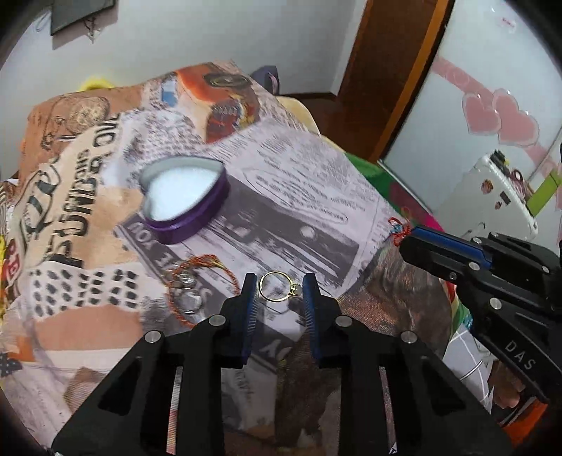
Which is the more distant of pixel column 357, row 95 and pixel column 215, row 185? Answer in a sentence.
Comparing how far pixel column 357, row 95 and pixel column 215, row 185 are from the camera, the farther is pixel column 357, row 95.
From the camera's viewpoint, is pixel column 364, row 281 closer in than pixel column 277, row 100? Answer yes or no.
yes
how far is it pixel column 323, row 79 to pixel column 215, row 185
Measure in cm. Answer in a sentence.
Pixel column 323, row 79 and pixel column 215, row 185 sit about 209 cm from each other.
